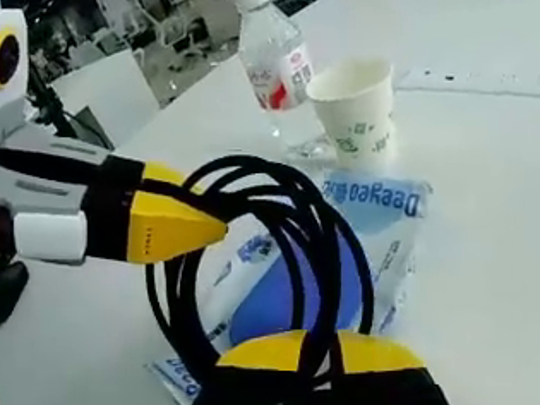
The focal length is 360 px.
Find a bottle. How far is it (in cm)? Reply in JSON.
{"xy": [273, 62], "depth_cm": 31.3}
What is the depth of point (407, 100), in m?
0.412
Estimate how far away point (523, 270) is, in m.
0.207
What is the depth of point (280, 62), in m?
0.314
